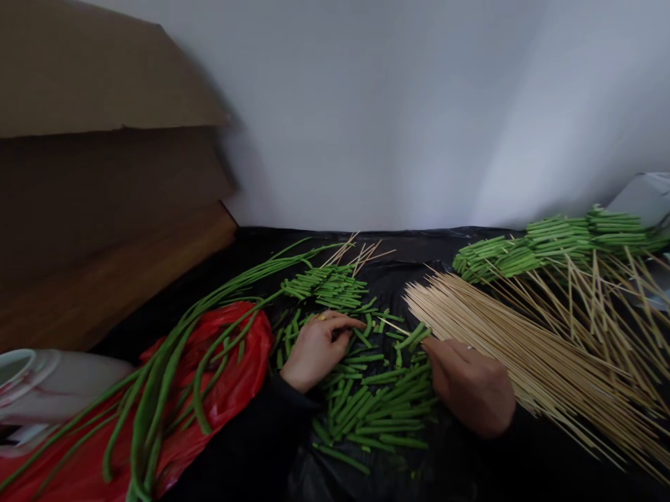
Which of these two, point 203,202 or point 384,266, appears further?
point 203,202

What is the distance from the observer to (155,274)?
0.469 meters

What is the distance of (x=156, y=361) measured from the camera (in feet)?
1.121

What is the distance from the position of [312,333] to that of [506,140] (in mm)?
565

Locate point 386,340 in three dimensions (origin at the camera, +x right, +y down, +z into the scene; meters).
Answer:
(0.082, 0.188, 0.335)

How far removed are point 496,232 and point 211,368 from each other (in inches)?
27.60

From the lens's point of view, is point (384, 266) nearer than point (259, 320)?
No

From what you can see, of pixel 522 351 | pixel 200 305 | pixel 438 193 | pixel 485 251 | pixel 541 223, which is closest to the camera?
pixel 522 351

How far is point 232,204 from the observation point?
64.0cm

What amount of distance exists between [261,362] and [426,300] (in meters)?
0.285

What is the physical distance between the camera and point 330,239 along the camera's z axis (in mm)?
637

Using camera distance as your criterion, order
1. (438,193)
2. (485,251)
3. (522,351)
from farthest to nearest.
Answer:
1. (438,193)
2. (485,251)
3. (522,351)

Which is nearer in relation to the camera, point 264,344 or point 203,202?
point 264,344

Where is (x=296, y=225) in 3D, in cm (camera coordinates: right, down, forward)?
(-10.7, -9.7, 64.8)

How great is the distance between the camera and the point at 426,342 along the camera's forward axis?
0.247 metres

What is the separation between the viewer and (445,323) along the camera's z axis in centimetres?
33.3

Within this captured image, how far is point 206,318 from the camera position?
42.0cm

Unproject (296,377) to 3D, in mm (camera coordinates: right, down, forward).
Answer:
(-41, 185, 245)

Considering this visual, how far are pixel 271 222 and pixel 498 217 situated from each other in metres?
0.613

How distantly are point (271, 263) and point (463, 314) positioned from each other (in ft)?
1.414

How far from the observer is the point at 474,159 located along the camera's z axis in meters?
0.422

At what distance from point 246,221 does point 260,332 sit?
457 mm

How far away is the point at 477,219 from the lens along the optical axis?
520 mm
